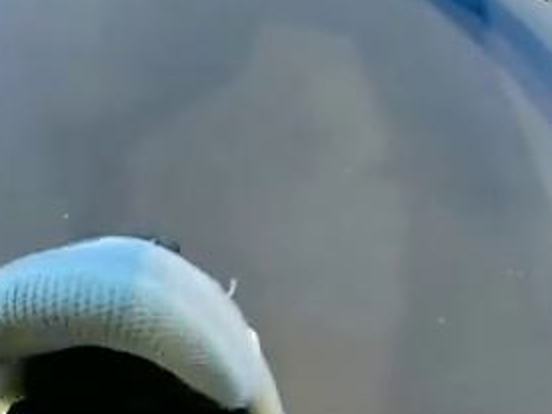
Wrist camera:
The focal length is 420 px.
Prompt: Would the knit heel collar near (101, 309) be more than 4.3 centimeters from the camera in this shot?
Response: Yes

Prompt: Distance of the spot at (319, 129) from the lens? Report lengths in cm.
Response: 21.6 centimeters

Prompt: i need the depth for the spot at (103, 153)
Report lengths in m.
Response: 0.185 meters

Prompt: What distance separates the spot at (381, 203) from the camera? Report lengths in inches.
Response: 8.1 inches

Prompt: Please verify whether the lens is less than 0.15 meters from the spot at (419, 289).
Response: No

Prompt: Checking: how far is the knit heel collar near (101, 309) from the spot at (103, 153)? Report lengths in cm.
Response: 13.7 centimeters

